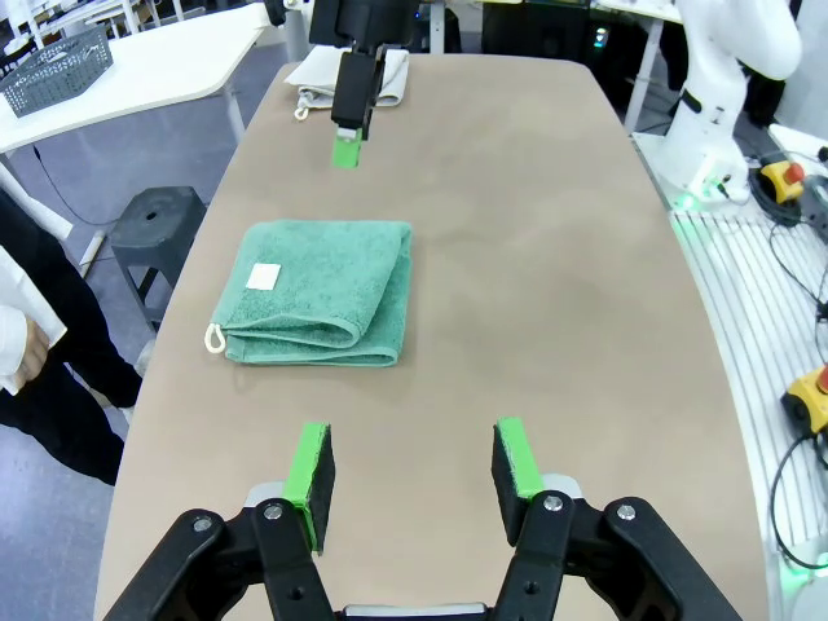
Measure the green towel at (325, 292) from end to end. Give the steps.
Actual size ≈ 19.2 cm
Opposite edges: (224, 291), (408, 294)
Apparent size = sqrt((408 - 224)^2 + (294 - 291)^2) = 184 px
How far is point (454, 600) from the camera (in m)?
0.31
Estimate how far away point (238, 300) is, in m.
0.46
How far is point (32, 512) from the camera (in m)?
1.12
